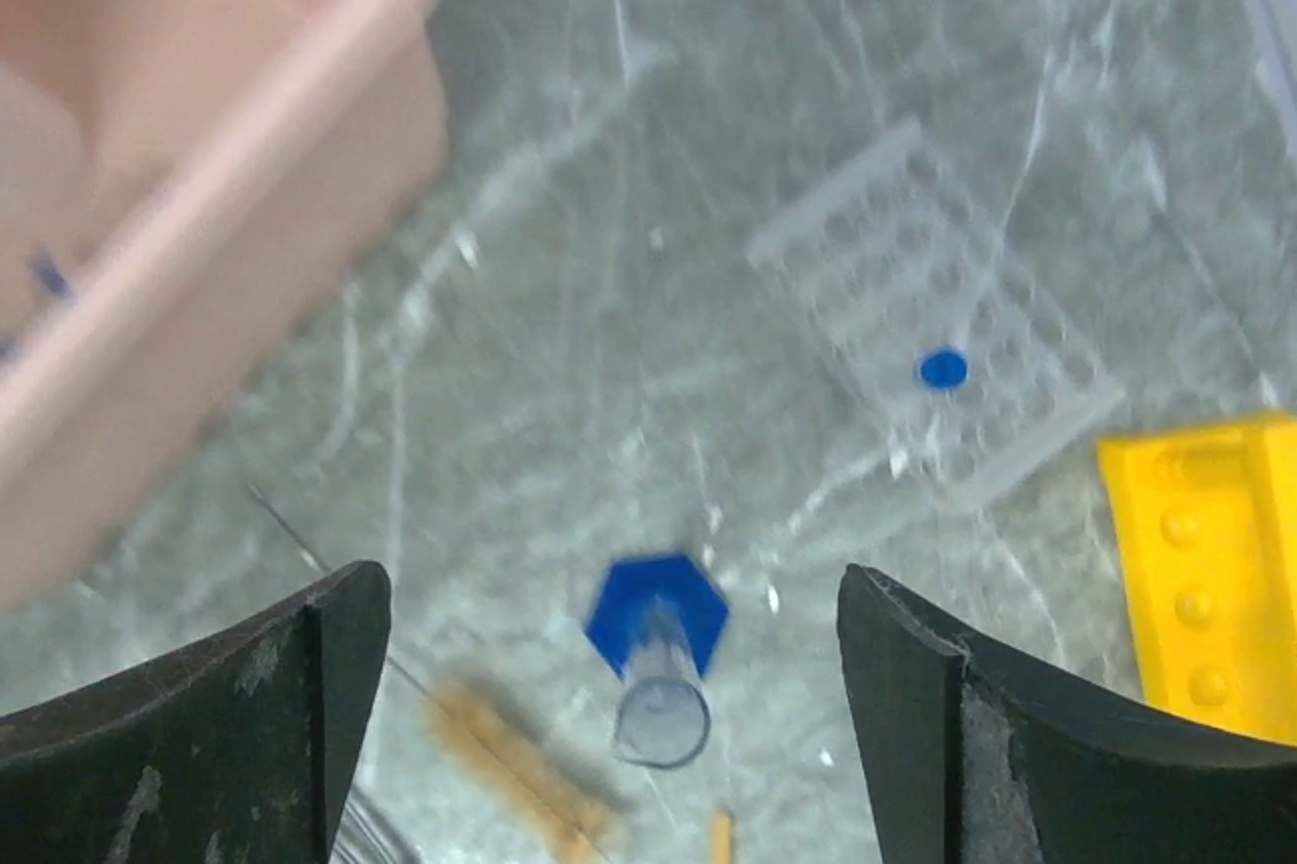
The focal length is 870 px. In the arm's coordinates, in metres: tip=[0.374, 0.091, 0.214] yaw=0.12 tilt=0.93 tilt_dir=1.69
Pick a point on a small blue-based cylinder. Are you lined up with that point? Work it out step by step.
Small blue-based cylinder: pixel (656, 642)
Going straight down, the gripper lands at: (637, 552)
Error right in the image ≈ 0.008 m
Error up in the image ≈ -0.035 m
Image right, in the arm's axes = (cos(yaw), sin(yaw)) = (cos(0.12), sin(0.12)) = (0.993, 0.120)
Image up, in the arm's axes = (-sin(yaw), cos(yaw)) = (-0.120, 0.993)
Move = error right * image right + error up * image up = 0.008 * (0.993, 0.120) + (-0.035) * (-0.120, 0.993) = (0.012, -0.034) m
Target = tip + move = (0.374, 0.091) + (0.012, -0.034) = (0.386, 0.057) m
Length of the move = sqrt(0.012^2 + (-0.034)^2) = 0.036 m
Lined up (within 0.02 m)? 0.036 >= 0.02, so no
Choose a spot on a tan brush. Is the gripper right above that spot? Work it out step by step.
Tan brush: pixel (512, 770)
Going straight down, the gripper lands at: (637, 552)
Error right in the image ≈ -0.050 m
Error up in the image ≈ -0.088 m
Image right, in the arm's axes = (cos(yaw), sin(yaw)) = (cos(0.12), sin(0.12)) = (0.993, 0.120)
Image up, in the arm's axes = (-sin(yaw), cos(yaw)) = (-0.120, 0.993)
Move = error right * image right + error up * image up = -0.050 * (0.993, 0.120) + (-0.088) * (-0.120, 0.993) = (-0.039, -0.093) m
Target = tip + move = (0.374, 0.091) + (-0.039, -0.093) = (0.335, -0.002) m
Length of the move = sqrt((-0.039)^2 + (-0.093)^2) = 0.101 m
Lined up (within 0.02 m)? 0.101 >= 0.02, so no
